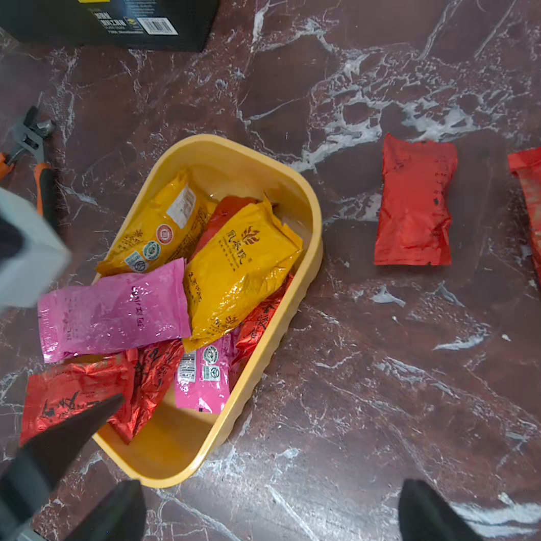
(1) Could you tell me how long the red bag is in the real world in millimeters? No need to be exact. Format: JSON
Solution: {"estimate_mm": 92}
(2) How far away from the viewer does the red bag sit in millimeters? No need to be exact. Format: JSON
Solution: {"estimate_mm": 250}
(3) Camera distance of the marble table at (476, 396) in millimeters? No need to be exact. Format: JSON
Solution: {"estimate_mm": 245}
